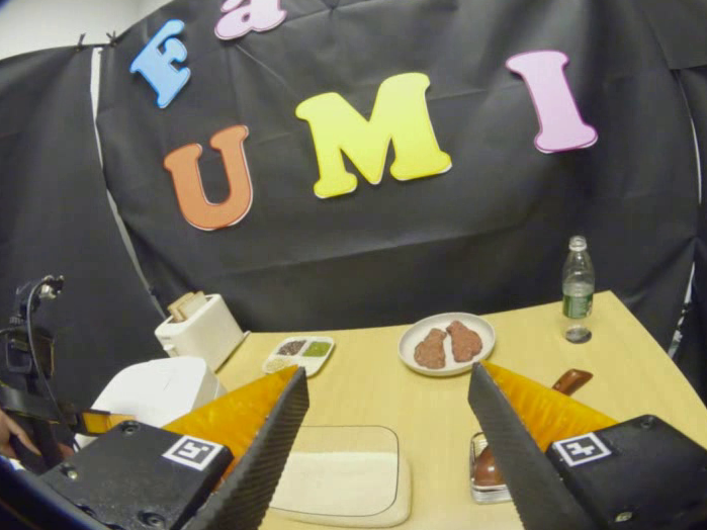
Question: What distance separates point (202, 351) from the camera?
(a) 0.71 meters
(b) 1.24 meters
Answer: a

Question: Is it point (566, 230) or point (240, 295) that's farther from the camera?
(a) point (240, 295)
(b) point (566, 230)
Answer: a

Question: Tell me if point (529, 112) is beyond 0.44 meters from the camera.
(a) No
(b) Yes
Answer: b

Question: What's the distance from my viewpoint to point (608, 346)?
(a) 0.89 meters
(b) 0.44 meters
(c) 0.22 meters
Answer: b

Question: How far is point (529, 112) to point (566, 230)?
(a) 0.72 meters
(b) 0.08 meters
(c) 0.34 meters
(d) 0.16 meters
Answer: c

